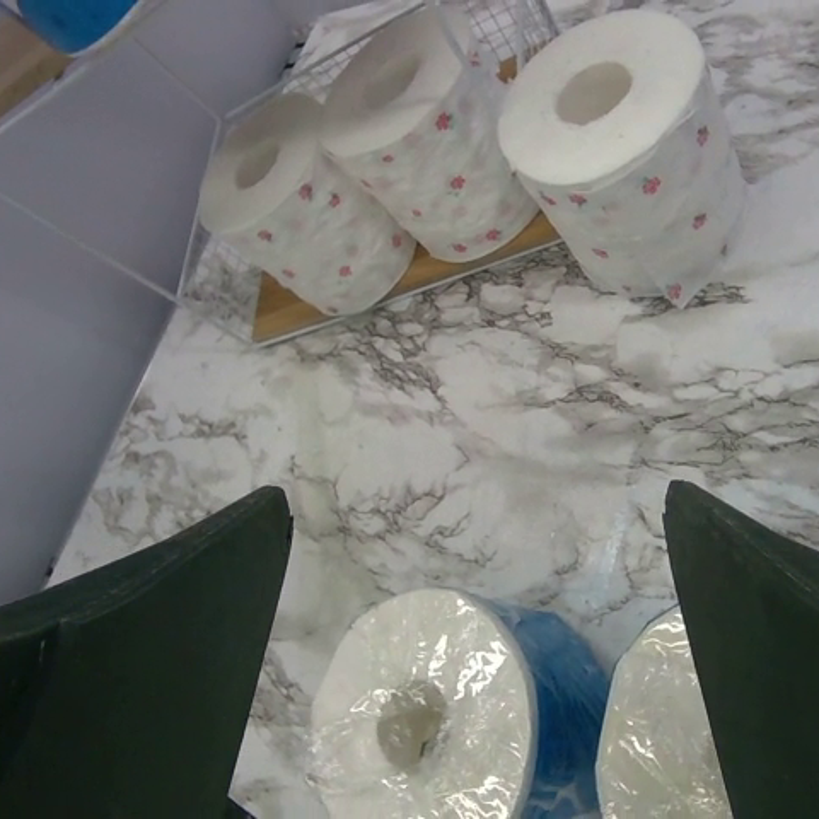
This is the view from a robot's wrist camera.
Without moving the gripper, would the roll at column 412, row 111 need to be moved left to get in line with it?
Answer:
no
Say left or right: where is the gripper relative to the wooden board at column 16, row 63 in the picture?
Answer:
right
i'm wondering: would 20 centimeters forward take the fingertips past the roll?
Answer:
no
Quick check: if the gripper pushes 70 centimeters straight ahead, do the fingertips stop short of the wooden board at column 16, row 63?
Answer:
no
